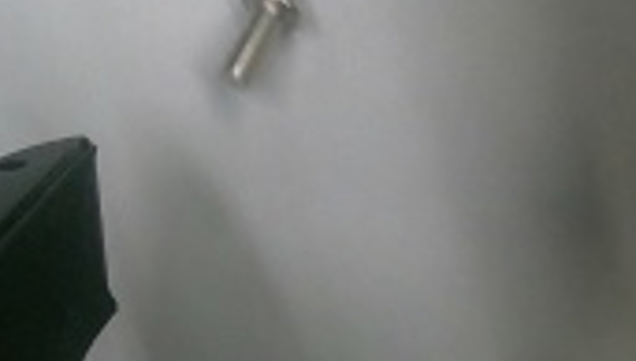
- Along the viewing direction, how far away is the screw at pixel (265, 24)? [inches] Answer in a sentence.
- The screw at pixel (265, 24) appears at a camera distance of 4.4 in.
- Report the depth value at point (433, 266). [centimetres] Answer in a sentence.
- Relative to the camera, point (433, 266) sits at a depth of 11.7 cm.
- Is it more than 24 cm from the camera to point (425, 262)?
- nope
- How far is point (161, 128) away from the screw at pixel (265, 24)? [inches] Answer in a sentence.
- distance from point (161, 128) to the screw at pixel (265, 24) is roughly 0.8 in
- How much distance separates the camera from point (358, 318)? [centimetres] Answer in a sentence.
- Point (358, 318) sits 11.7 cm from the camera.
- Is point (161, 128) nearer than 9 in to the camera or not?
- yep
